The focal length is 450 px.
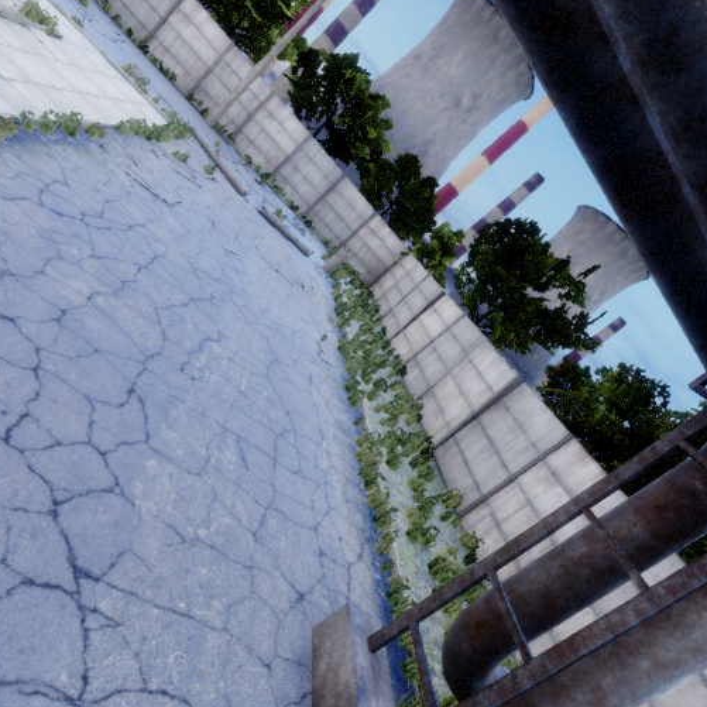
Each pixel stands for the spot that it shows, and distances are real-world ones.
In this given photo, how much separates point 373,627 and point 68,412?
399 cm

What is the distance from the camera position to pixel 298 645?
194 inches

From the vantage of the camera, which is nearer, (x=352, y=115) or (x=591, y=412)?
(x=591, y=412)

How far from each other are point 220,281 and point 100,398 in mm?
5634

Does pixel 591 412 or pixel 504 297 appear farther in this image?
pixel 504 297

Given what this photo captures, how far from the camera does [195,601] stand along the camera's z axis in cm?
431

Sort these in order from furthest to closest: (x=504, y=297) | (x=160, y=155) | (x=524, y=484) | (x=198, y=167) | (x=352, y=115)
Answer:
(x=352, y=115) > (x=504, y=297) > (x=198, y=167) > (x=160, y=155) > (x=524, y=484)

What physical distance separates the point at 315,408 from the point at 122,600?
6021 millimetres

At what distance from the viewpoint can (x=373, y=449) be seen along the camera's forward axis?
1038cm

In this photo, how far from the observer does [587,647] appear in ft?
11.2

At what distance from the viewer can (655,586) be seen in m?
3.35

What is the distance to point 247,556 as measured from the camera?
522cm

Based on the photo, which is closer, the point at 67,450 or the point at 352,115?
the point at 67,450

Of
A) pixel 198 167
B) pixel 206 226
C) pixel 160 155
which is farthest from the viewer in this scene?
pixel 198 167

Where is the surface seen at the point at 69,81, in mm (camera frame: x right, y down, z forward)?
(-7061, -6805, 11466)

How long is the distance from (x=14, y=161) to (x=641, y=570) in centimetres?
972

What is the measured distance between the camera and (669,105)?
1897 mm

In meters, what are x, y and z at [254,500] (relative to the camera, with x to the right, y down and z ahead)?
(-1.29, 1.93, 6.00)

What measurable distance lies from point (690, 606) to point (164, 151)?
15.6 meters

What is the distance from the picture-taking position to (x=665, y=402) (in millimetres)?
17585

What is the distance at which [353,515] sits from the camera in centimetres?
780

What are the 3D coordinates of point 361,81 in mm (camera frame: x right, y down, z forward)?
(592, -17730, 29226)

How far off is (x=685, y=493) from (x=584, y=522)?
6368 mm
